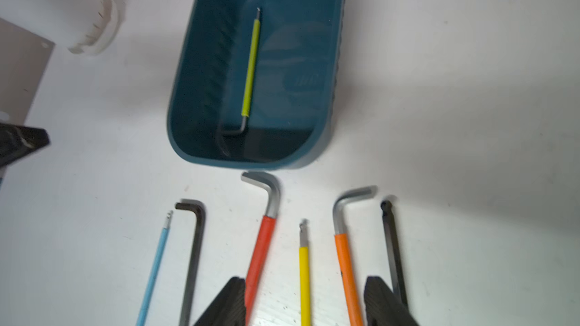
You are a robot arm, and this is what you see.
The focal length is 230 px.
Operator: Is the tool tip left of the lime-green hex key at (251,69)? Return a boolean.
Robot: false
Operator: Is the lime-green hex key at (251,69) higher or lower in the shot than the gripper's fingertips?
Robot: higher
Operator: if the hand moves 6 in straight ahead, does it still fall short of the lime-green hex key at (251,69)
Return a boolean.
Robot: true
